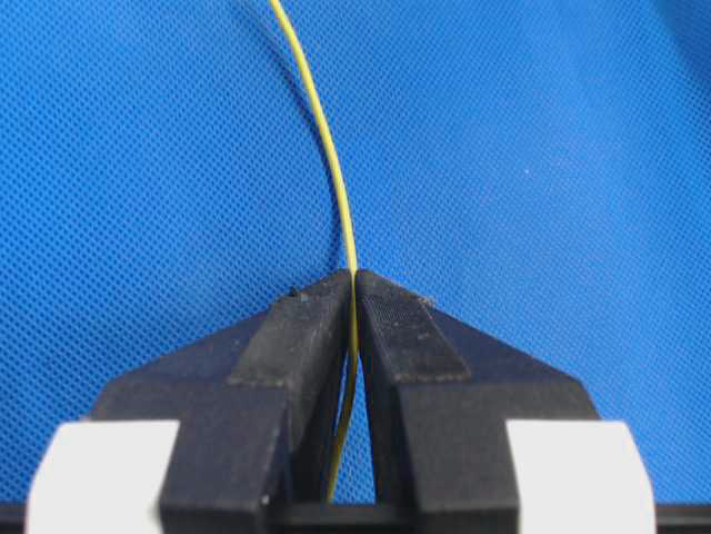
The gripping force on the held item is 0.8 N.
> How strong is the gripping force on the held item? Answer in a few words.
0.8 N
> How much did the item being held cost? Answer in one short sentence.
I can't tell its price from the photo.
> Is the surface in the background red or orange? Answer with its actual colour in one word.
Blue
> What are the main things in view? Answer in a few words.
Yellow cord, black gripper jaws, blue fabric
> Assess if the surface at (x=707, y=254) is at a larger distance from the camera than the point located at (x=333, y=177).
Yes
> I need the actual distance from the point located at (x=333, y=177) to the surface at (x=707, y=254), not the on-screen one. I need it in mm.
101 millimeters
